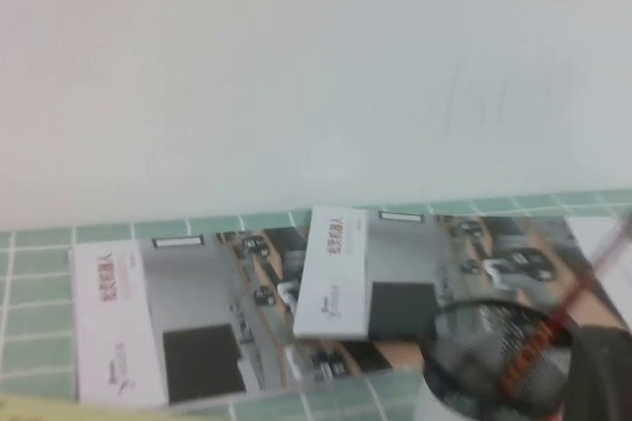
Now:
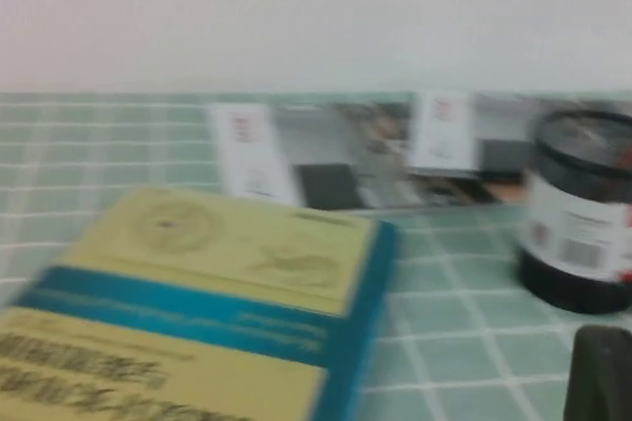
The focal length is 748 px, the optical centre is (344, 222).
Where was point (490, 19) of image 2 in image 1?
[379, 143]
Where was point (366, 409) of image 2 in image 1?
out of view
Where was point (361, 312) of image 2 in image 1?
out of view
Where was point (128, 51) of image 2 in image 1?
out of view
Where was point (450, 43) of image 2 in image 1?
[339, 169]
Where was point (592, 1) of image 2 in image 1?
[485, 121]
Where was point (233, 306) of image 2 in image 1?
out of view
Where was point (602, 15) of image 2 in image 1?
[496, 134]
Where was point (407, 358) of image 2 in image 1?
out of view
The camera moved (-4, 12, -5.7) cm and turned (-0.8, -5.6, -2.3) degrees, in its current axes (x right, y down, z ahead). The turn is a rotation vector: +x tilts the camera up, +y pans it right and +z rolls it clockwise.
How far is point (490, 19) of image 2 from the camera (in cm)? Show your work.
Match in image 1: (379, 143)
Lens distortion: small
Corrected for the turn = (379, 143) rotated by (0.8, 5.6, 2.3) degrees = (456, 135)
Disparity in y = 135 - 19 = 116 px
Pixels from centre = 135 - 222 = -87 px
Depth = (focal length · move down - pixels from centre · move ahead) / disparity = (748 · 12 - (-87) · (-5.7)) / 116 = (8976 - 495.9) / 116 = 8480.1 / 116 = 73.1 cm
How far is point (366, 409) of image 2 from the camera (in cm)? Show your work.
Match in image 1: out of view, so can't triangulate
Depth ≈ 40.3 cm
